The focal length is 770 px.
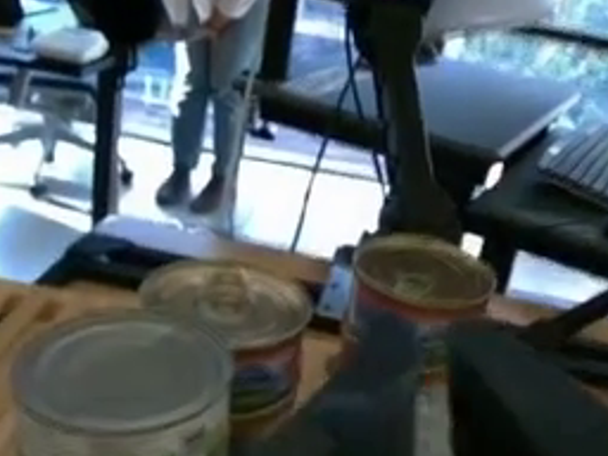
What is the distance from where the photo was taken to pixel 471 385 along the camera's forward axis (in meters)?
0.088

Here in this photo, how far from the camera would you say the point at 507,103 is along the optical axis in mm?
1305

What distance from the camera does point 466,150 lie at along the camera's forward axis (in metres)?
1.085

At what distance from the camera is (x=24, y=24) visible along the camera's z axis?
2.188 meters

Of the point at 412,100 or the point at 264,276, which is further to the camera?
the point at 412,100

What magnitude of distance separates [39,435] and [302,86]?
0.968 metres

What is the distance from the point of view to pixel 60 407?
28.1 centimetres

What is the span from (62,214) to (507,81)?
5.248ft

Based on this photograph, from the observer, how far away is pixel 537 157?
4.045ft

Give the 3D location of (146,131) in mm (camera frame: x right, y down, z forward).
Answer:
(-608, -376, 3046)

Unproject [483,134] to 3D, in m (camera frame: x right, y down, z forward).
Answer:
(0.270, -0.140, 1.133)

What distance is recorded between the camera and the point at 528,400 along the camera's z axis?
0.076 metres

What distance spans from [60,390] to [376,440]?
24.3 cm

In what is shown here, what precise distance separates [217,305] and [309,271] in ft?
1.735

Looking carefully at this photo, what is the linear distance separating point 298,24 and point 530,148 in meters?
0.449

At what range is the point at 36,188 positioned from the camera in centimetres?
265.9

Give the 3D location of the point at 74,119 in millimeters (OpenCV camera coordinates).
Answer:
(-800, -382, 2768)

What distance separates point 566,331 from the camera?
811mm
